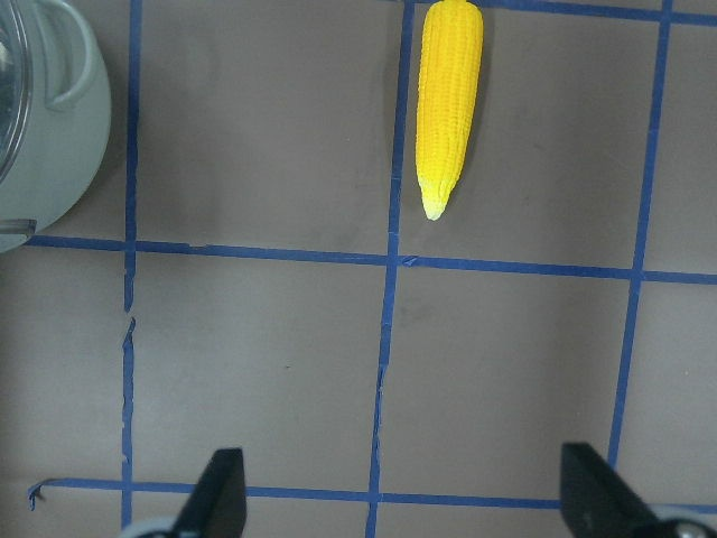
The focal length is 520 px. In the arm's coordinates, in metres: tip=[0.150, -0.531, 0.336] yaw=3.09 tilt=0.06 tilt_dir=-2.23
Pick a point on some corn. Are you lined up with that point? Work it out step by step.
Corn: at (448, 101)
Going straight down, the gripper lands at: (364, 312)
Error right in the picture: about 0.072 m
Error up in the picture: about 0.183 m
Picture right, in the arm's axes = (cos(yaw), sin(yaw)) = (cos(3.09), sin(3.09)) = (-0.999, 0.052)
Picture up, in the arm's axes = (-sin(yaw), cos(yaw)) = (-0.052, -0.999)
Move = error right * picture right + error up * picture up = 0.072 * (-0.999, 0.052) + 0.183 * (-0.052, -0.999) = (-0.081, -0.179) m
New position = tip + move = (0.150, -0.531) + (-0.081, -0.179) = (0.069, -0.710) m
Length of the move = sqrt((-0.081)^2 + (-0.179)^2) = 0.196 m
Lined up (within 0.02 m)? 0.196 >= 0.02, so no
